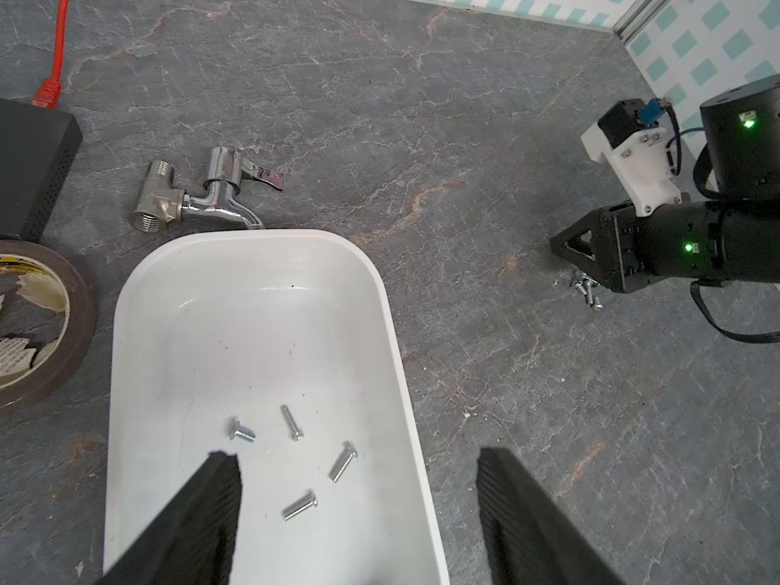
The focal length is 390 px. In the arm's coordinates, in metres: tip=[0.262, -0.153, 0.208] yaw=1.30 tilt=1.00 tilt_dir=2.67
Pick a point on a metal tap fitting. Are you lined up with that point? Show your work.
Metal tap fitting: at (212, 197)
Where the gripper would land if it went straight down: (267, 480)
Error right in the picture ≈ -0.063 m
Error up in the picture ≈ 0.183 m
Picture right, in the arm's axes = (cos(yaw), sin(yaw)) = (cos(1.30), sin(1.30)) = (0.267, 0.964)
Picture up, in the arm's axes = (-sin(yaw), cos(yaw)) = (-0.964, 0.267)
Move = error right × picture right + error up × picture up = -0.063 × (0.267, 0.964) + 0.183 × (-0.964, 0.267) = (-0.193, -0.012) m
Target = tip + move = (0.262, -0.153) + (-0.193, -0.012) = (0.069, -0.165) m
Length of the move = √((-0.193)² + (-0.012)²) = 0.193 m
Lined up (within 0.02 m)? 0.193 ≥ 0.02, so no
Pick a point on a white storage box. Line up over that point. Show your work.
White storage box: at (247, 308)
Where the gripper would land if it went straight down: (267, 480)
Error right in the picture ≈ -0.026 m
Error up in the picture ≈ 0.108 m
Picture right, in the arm's axes = (cos(yaw), sin(yaw)) = (cos(1.30), sin(1.30)) = (0.267, 0.964)
Picture up, in the arm's axes = (-sin(yaw), cos(yaw)) = (-0.964, 0.267)
Move = error right × picture right + error up × picture up = -0.026 × (0.267, 0.964) + 0.108 × (-0.964, 0.267) = (-0.111, 0.004) m
Target = tip + move = (0.262, -0.153) + (-0.111, 0.004) = (0.151, -0.149) m
Length of the move = √((-0.111)² + 0.004²) = 0.111 m
Lined up before moving (within 0.02 m)? 0.111 ≥ 0.02, so no
